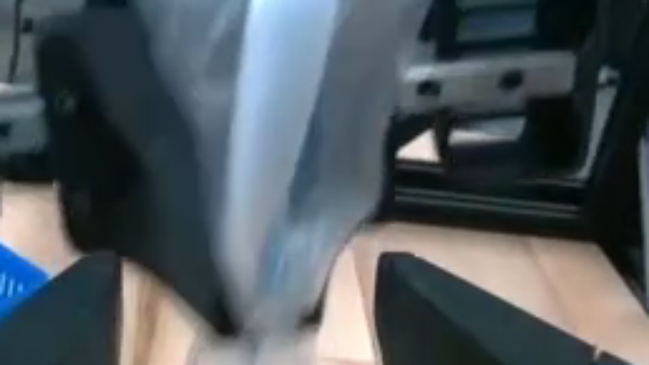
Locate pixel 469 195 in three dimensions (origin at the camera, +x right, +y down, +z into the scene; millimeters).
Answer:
(110, 9, 676)

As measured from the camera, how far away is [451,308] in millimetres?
90

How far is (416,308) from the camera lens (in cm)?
9.5

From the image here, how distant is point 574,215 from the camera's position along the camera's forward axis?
2.208 feet

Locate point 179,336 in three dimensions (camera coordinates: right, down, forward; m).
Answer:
(-0.087, 0.091, 0.482)

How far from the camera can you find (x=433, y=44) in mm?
207

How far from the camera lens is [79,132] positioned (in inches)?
6.73

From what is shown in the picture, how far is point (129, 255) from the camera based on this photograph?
0.173 m

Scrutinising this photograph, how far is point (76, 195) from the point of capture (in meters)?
0.179

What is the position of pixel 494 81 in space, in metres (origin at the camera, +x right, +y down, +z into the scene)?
(0.040, -0.025, 0.207)

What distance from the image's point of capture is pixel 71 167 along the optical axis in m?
0.176

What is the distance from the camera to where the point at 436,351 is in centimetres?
9.0
